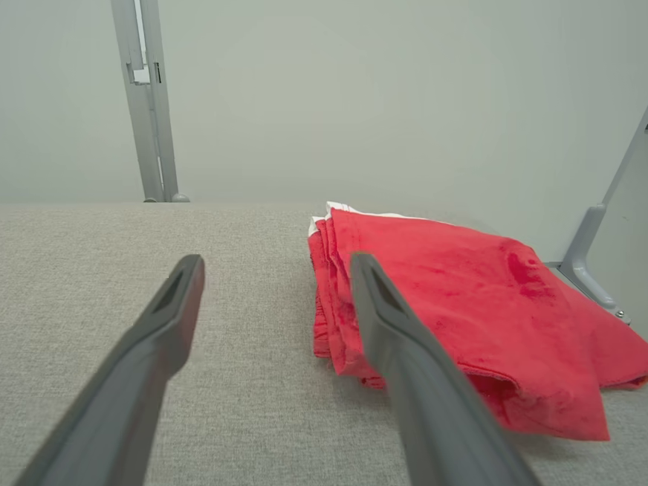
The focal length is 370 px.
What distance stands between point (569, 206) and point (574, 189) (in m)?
0.04

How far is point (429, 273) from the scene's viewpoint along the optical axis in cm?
24.6

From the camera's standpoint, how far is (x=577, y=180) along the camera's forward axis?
2.797 ft

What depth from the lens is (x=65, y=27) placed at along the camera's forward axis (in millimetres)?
554

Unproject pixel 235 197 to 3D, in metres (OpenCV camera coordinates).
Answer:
(-0.186, -0.096, 0.768)

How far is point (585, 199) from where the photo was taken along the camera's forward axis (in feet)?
2.89

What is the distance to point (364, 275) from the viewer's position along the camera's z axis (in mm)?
100

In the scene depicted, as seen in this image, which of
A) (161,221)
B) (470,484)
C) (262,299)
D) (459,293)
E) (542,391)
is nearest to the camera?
(470,484)

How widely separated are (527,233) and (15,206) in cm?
98.3

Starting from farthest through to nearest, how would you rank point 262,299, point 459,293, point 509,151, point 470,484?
point 509,151, point 262,299, point 459,293, point 470,484

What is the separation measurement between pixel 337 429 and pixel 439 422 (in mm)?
164

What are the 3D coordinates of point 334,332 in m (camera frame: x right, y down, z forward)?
(0.006, 0.054, 0.225)

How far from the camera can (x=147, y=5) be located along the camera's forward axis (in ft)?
1.87

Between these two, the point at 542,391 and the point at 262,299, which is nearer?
the point at 542,391

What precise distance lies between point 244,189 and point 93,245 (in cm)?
45.5

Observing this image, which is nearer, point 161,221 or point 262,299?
point 262,299

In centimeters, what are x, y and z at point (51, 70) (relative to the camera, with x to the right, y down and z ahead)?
(-48.6, -31.1, 58.3)

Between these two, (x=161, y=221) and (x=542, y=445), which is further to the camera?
(x=161, y=221)

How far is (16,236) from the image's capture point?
332mm

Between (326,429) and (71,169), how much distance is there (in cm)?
73.7

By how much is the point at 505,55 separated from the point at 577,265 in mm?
552

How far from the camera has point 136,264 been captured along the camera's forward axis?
1.010ft

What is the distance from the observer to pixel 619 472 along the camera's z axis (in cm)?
21.8
